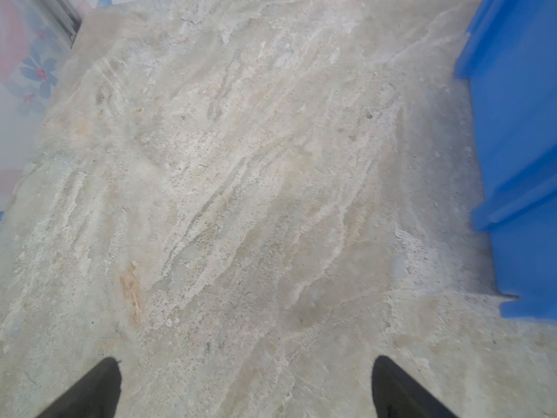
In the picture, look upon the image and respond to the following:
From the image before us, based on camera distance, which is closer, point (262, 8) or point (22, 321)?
point (22, 321)

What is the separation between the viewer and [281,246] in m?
0.22

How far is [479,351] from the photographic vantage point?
0.607 feet

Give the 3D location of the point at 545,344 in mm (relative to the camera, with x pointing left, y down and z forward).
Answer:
(-167, 81, 183)

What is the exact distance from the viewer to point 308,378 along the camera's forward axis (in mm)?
188

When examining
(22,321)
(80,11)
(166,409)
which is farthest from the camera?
(80,11)

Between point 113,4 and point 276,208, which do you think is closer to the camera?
point 276,208

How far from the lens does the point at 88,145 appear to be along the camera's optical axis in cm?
29.5

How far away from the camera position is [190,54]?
0.33m

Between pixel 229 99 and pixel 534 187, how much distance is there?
0.838ft

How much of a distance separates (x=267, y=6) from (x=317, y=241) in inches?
11.44

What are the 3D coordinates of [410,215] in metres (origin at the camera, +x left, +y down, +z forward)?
(-0.103, 0.005, 0.222)

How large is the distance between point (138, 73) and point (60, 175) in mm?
157

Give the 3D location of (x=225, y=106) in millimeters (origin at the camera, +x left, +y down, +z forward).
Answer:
(61, -107, 288)

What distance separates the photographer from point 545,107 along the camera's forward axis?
155mm

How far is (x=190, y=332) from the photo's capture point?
206 millimetres

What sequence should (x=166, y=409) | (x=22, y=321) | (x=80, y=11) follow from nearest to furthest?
(x=166, y=409) < (x=22, y=321) < (x=80, y=11)

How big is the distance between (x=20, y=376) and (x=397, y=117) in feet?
1.35

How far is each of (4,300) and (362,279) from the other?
0.35 meters

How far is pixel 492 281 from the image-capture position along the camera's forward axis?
0.20 meters

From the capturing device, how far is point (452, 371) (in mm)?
182

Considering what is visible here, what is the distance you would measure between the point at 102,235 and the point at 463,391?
1.045 ft

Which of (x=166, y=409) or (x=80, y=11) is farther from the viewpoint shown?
(x=80, y=11)
